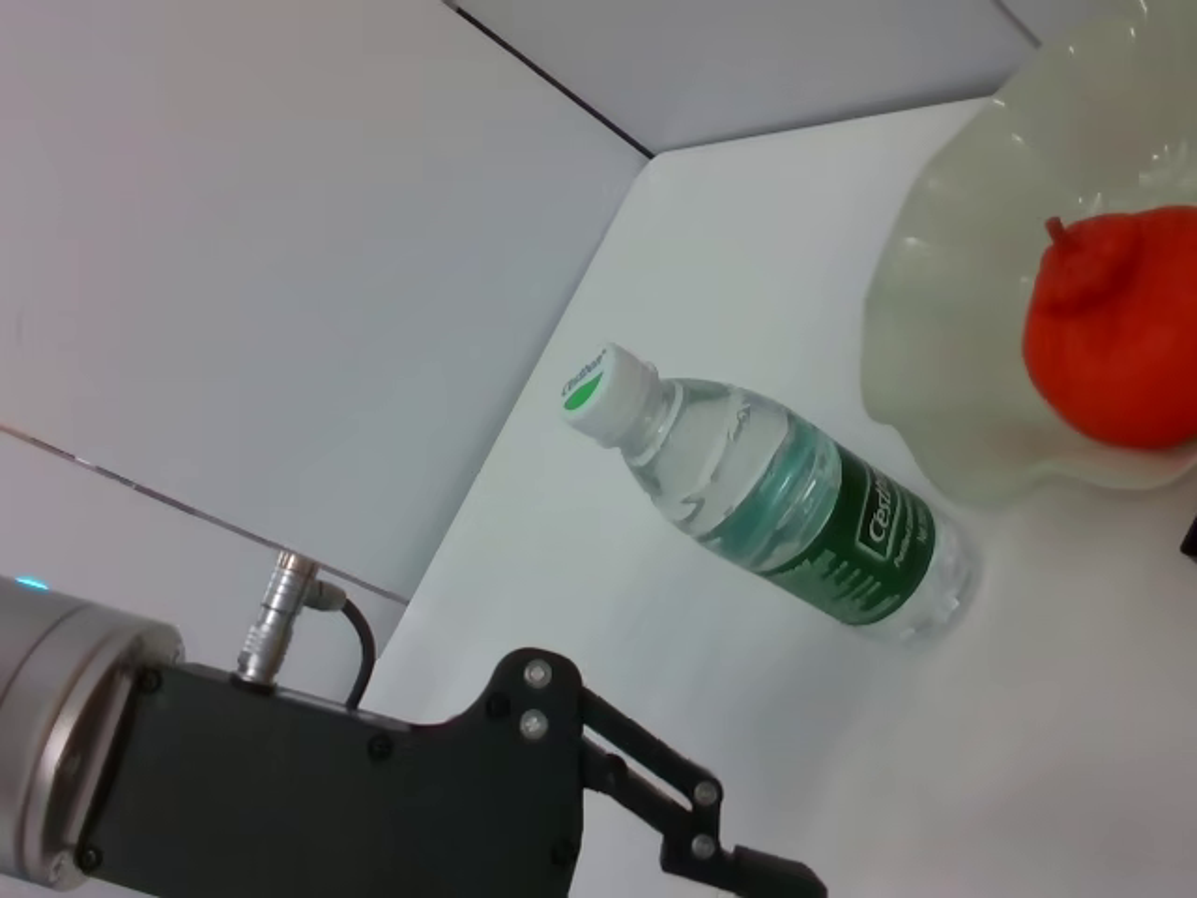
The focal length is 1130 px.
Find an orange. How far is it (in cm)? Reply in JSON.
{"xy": [1121, 328], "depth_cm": 37.5}
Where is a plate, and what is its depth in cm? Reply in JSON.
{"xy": [954, 318], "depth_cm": 47.2}
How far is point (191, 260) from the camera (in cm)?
76.4
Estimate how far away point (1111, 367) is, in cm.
37.7
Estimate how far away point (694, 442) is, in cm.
38.8
